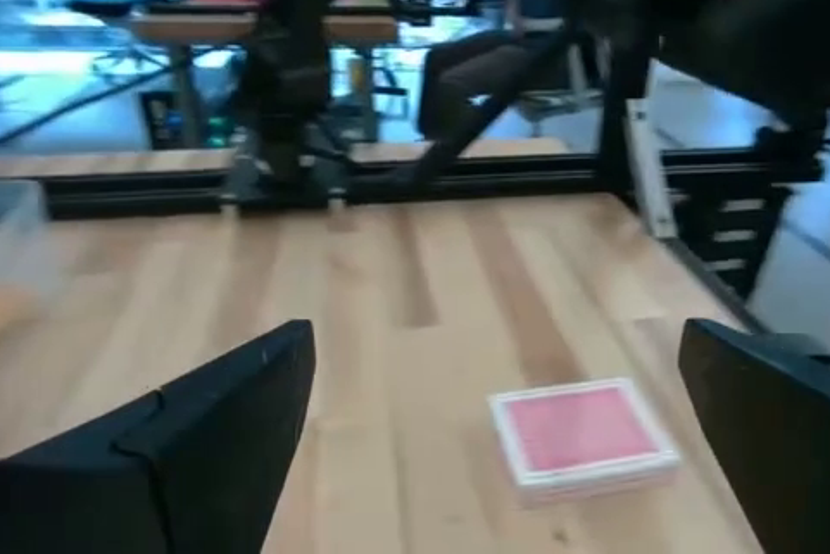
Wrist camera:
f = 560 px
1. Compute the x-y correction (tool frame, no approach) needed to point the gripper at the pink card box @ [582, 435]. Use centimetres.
right 6, down 15
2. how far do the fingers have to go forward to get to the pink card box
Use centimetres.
16
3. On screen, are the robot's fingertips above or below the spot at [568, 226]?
below
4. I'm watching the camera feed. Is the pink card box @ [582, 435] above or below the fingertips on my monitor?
below
